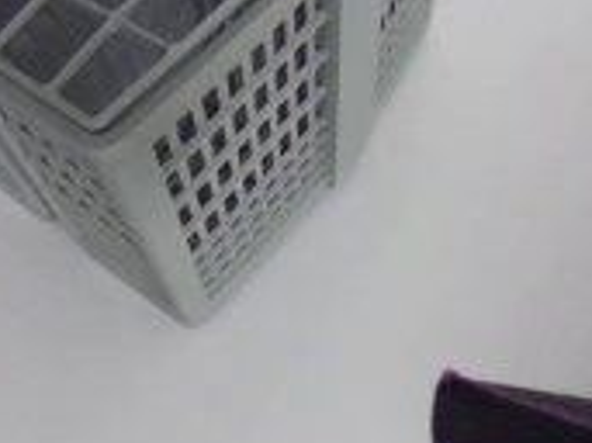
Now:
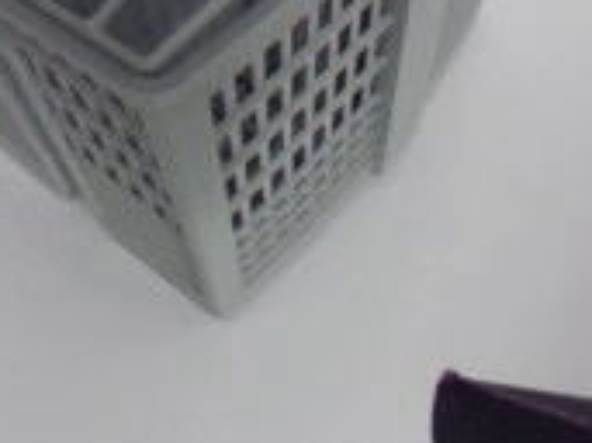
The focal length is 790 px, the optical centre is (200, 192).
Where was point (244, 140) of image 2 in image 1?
[192, 173]
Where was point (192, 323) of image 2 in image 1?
[166, 332]
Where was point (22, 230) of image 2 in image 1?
[8, 251]
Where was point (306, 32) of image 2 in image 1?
[241, 77]
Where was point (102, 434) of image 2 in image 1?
[88, 436]
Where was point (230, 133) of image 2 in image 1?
[177, 170]
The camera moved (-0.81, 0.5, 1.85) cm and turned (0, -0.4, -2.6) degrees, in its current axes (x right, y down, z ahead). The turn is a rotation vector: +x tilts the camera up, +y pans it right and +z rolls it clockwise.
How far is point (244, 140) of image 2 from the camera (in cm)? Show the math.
Same point in image 1: (192, 173)
Lens distortion: small
Corrected for the turn = (192, 173) rotated by (0, 0.4, 2.6) degrees = (198, 173)
Disparity in x = 198 − 244 = -46 px
Pixels from centre = 198 − 200 = -2 px
Depth = (focal length × move right − pixels from centre × move ahead) ÷ disparity = (790 × (-0.81) − (-2) × 1.85) ÷ (-46) = (-639.9 − (-3.7)) ÷ (-46) = -636.2 ÷ (-46) = 13.8 cm
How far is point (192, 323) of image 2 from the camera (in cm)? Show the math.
Same point in image 1: (166, 332)
Lens distortion: small
Corrected for the turn = (166, 332) rotated by (0, 0.4, 2.6) degrees = (165, 330)
Disparity in x = 165 − 192 = -27 px
Pixels from centre = 165 − 200 = -35 px
Depth = (focal length × move right − pixels from centre × move ahead) ÷ disparity = (790 × (-0.81) − (-35) × 1.85) ÷ (-27) = (-639.9 − (-64.75)) ÷ (-27) = -575.15 ÷ (-27) = 21.3 cm
